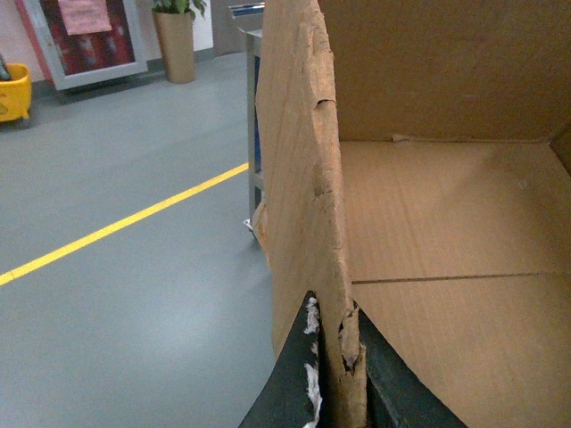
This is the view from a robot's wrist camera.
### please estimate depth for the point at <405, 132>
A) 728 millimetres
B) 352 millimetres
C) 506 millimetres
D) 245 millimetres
B

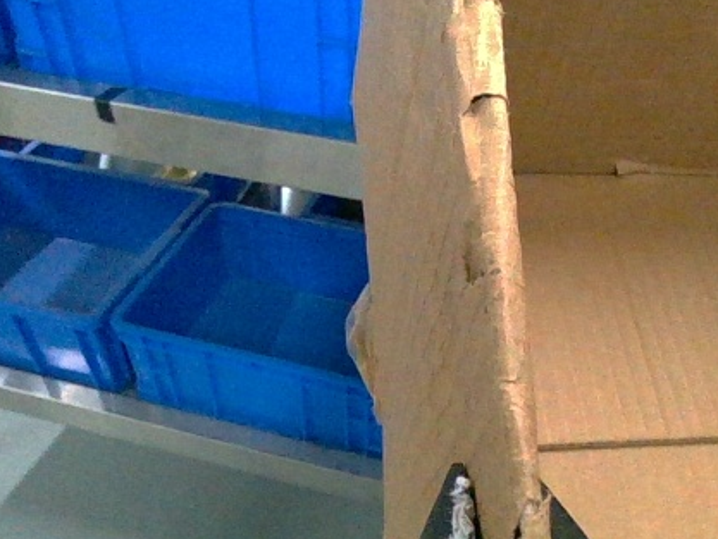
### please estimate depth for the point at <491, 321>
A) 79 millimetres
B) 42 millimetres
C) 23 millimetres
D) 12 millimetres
A

